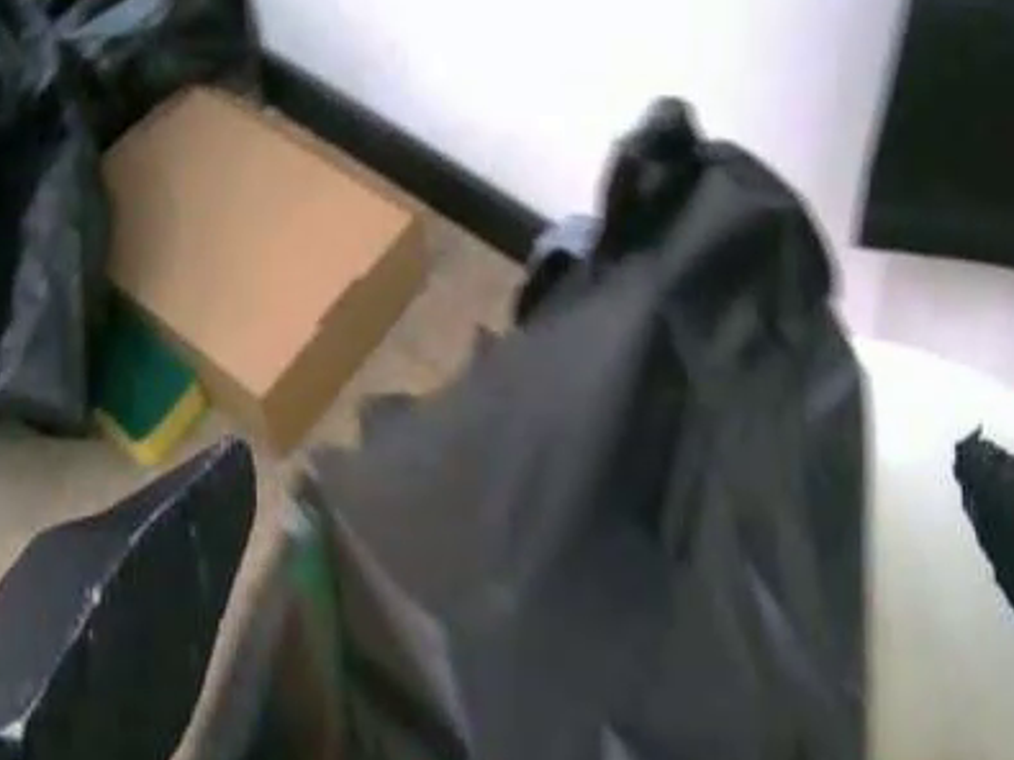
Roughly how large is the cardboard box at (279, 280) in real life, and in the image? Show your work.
Real span ~ 28.9 cm
Edges: (111, 149), (371, 351)
Span in pixels = sqrt((371 - 111)**2 + (351 - 149)**2) = 329 px
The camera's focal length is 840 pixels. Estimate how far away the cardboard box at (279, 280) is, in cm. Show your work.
Distance = focal length * real span / span in pixels = 840 * 28.9 / 329 = 73.8 cm
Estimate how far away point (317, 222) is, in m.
0.713
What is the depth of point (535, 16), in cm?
60.8
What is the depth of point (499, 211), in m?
0.744
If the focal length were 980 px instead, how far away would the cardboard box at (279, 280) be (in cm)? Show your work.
Distance = focal length * real span / span in pixels = 980 * 28.9 / 329 = 86.1 cm
